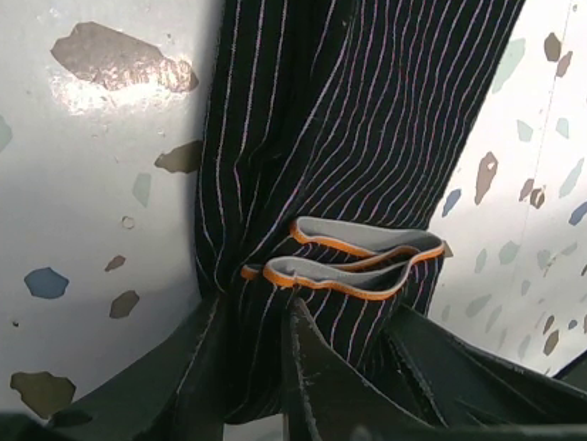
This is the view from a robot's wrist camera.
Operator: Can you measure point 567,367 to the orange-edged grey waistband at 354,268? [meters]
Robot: 0.269 meters.
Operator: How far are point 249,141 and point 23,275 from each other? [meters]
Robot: 0.059 meters.
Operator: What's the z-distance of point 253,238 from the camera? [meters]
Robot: 0.143 meters.
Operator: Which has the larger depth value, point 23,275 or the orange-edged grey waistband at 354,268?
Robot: The orange-edged grey waistband at 354,268.
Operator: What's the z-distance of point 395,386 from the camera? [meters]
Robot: 0.166 meters.
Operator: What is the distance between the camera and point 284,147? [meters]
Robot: 0.138 meters.
